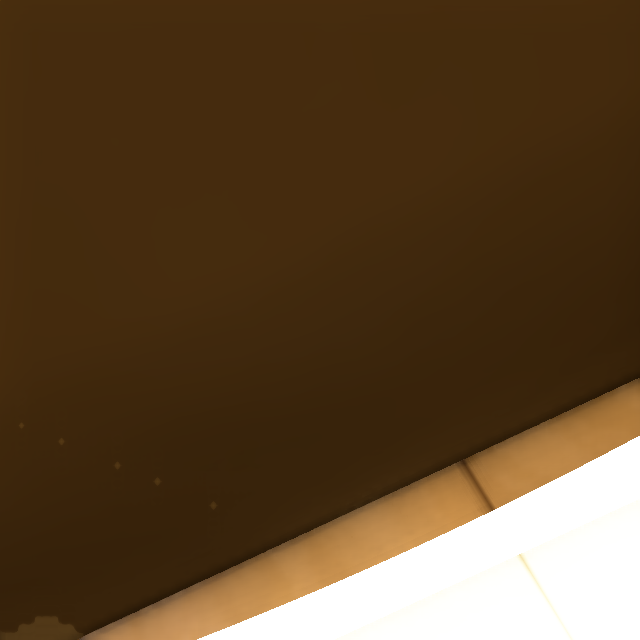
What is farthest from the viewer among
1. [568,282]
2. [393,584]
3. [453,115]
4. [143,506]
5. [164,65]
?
[143,506]

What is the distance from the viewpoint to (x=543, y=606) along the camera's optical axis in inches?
10.36

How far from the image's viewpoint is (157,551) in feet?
0.79

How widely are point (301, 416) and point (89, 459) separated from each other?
0.09m

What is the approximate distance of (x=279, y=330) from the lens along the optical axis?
0.405 ft

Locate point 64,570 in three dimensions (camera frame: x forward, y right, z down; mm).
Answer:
(212, -154, 151)

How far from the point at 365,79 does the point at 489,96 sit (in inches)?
1.37

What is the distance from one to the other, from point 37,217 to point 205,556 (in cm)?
30.3

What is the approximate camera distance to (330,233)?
0.332ft

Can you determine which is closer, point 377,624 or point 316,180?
point 316,180

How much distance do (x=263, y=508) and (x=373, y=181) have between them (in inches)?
9.34

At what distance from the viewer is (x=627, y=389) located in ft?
1.09

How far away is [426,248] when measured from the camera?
0.388 ft

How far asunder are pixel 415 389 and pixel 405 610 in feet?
0.71

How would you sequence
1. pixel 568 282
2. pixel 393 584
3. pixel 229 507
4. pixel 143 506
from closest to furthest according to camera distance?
pixel 393 584 < pixel 568 282 < pixel 143 506 < pixel 229 507

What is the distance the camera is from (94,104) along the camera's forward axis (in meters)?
0.06

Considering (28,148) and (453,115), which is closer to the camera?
(28,148)

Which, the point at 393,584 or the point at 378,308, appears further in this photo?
the point at 378,308

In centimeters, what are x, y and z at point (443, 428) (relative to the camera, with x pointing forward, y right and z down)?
(25.4, 8.9, 7.8)

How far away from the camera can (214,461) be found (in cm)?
17.6

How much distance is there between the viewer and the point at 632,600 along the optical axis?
25.2 cm

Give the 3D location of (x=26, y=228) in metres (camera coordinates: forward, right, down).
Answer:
(0.075, -0.062, -0.019)

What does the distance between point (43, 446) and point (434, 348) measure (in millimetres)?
162
